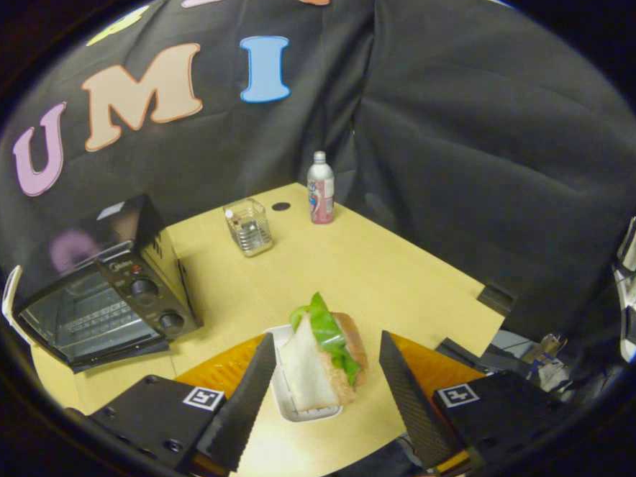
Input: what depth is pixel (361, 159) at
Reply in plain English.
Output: Seen from the camera, pixel (361, 159) lies at a depth of 0.929 m.
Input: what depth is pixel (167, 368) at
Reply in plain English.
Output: Seen from the camera, pixel (167, 368) lies at a depth of 0.247 m.
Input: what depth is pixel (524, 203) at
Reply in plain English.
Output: Seen from the camera, pixel (524, 203) lies at a depth of 0.475 m.
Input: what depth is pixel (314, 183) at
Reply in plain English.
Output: Seen from the camera, pixel (314, 183) lies at a depth of 0.528 m.
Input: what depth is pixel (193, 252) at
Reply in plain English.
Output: Seen from the camera, pixel (193, 252) lies at a depth of 0.528 m.
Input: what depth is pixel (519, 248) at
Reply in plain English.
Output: Seen from the camera, pixel (519, 248) lies at a depth of 0.530 m.
